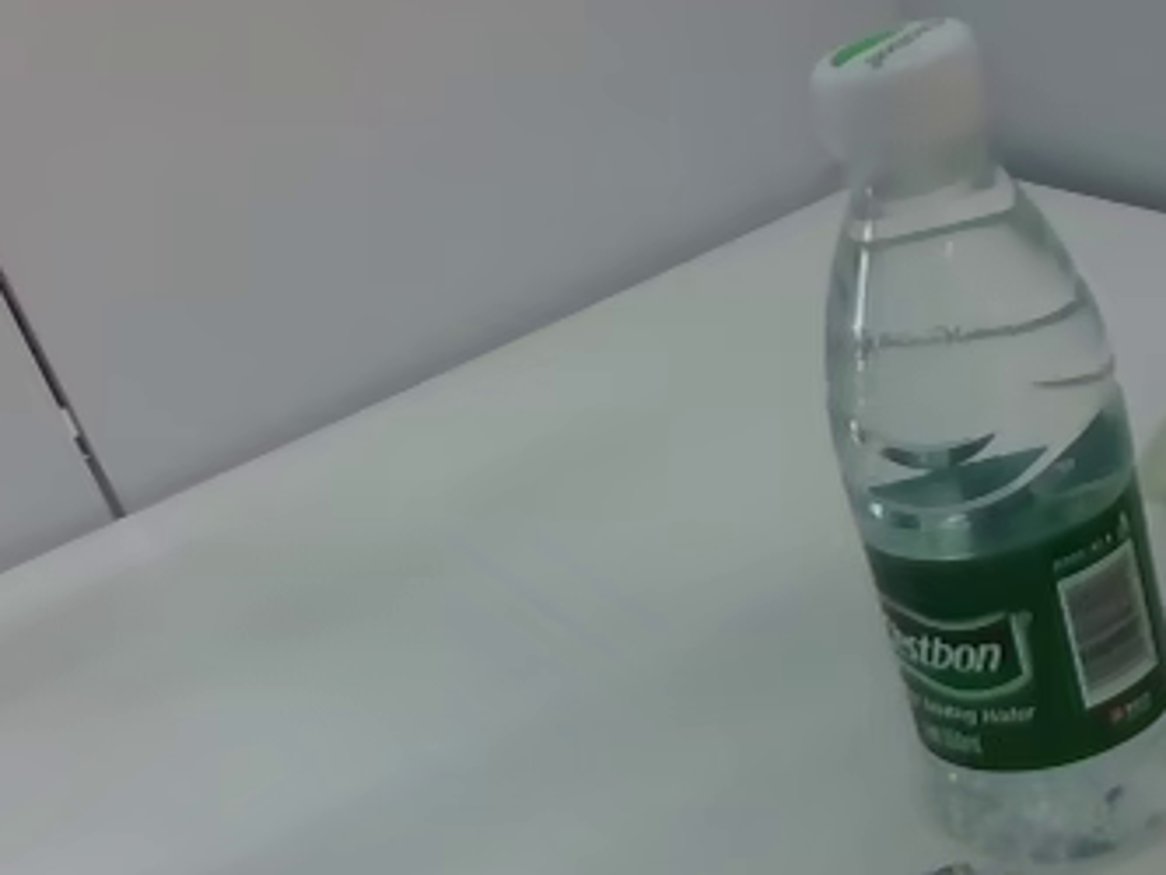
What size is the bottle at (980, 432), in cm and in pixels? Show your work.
Physical size ≈ 17.7 cm
Edge pixels: (882, 37), (1086, 852)
Size in the image = √((1086 - 882)² + (852 - 37)²) = 840 px
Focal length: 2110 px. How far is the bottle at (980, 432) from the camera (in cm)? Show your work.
Depth = focal length · physical size / size in the image = 2110 · 17.7 / 840 = 44.5 cm
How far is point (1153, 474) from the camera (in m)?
0.494
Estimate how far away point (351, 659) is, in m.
0.667
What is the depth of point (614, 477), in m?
0.731
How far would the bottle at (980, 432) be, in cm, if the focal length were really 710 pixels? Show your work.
Depth = focal length · physical size / size in the image = 710 · 17.7 / 840 = 15.0 cm
